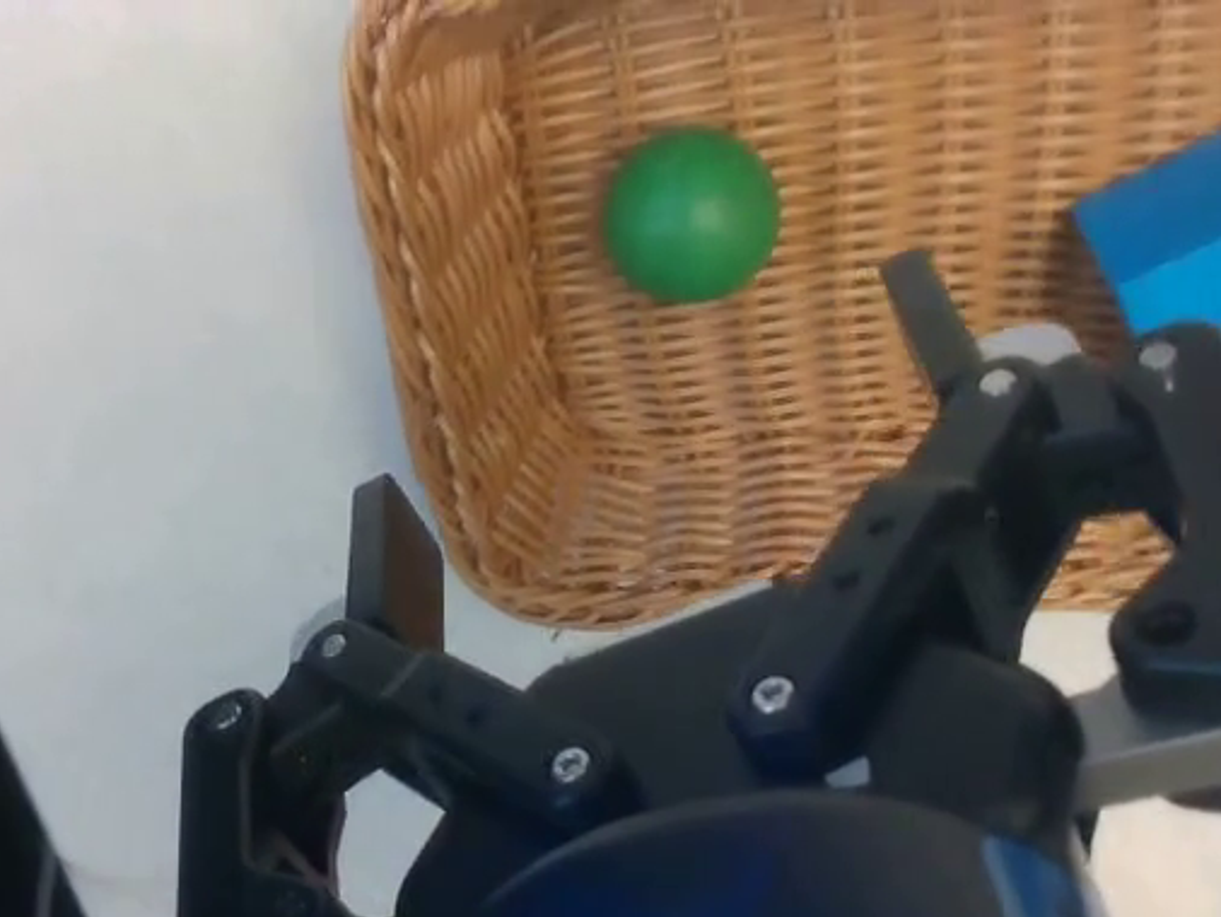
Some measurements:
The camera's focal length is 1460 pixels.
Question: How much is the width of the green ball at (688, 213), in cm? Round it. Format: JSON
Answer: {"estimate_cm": 4}

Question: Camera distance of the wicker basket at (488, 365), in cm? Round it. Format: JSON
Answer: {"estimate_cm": 41}

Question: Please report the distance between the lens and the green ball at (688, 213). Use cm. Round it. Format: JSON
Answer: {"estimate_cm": 36}

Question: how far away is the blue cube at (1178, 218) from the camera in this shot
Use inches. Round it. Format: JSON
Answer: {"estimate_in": 14}

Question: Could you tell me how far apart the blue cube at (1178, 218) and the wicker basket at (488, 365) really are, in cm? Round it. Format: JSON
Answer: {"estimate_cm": 17}

